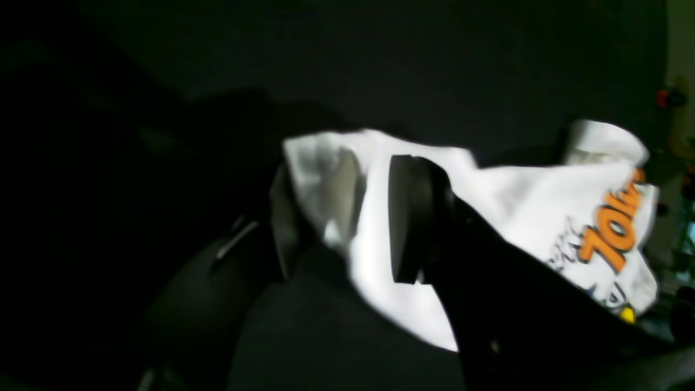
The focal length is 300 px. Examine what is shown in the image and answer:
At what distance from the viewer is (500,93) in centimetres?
19.6

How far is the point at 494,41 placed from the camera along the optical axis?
0.184 metres
